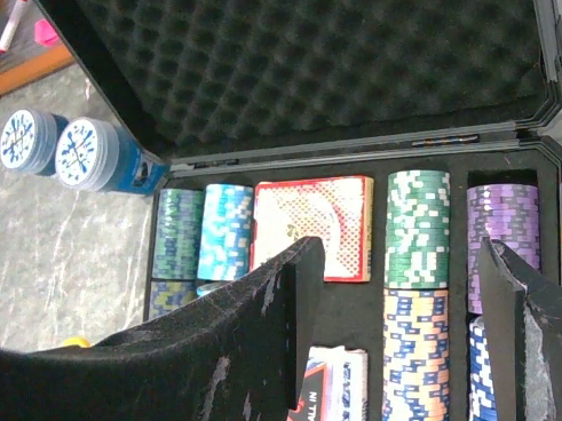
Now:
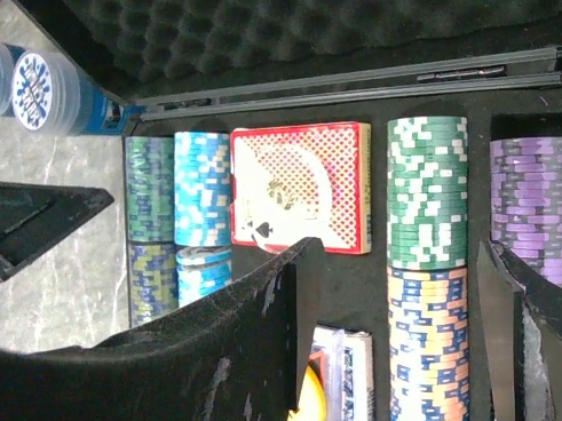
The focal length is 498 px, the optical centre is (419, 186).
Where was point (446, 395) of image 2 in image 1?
[431, 395]
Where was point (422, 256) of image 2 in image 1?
[414, 278]
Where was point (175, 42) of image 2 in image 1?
[213, 114]
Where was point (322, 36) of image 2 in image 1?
[338, 111]
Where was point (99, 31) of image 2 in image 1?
[149, 103]
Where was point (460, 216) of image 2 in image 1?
[444, 248]
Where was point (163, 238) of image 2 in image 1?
[184, 276]
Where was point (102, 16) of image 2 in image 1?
[155, 92]
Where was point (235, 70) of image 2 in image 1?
[261, 137]
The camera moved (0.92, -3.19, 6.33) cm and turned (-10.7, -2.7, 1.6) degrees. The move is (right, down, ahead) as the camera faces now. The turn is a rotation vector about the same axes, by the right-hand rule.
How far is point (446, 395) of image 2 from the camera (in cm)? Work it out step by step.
In image 1: (431, 395)
Lens distortion: small
Corrected for the turn = (431, 395) rotated by (10.7, 2.7, -1.6) degrees = (457, 292)
Parallax in y = 292 − 395 = -103 px
Pixels from centre = 292 − 186 = 106 px
Depth = (focal length × move down − pixels from centre × move ahead) ÷ parallax = (498 × (-3.19) − 106 × 6.33) ÷ (-103) = (-1588.62 − 670.98) ÷ (-103) = -2259.6 ÷ (-103) = 21.9 cm
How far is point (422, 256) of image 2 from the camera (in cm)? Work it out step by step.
In image 1: (414, 278)
Lens distortion: small
Corrected for the turn = (414, 278) rotated by (10.7, 2.7, -1.6) degrees = (439, 184)
Parallax in y = 184 − 256 = -72 px
Pixels from centre = 184 − 186 = -2 px
Depth = (focal length × move down − pixels from centre × move ahead) ÷ parallax = (498 × (-3.19) − (-2) × 6.33) ÷ (-72) = (-1588.62 − (-12.66)) ÷ (-72) = -1575.96 ÷ (-72) = 21.9 cm
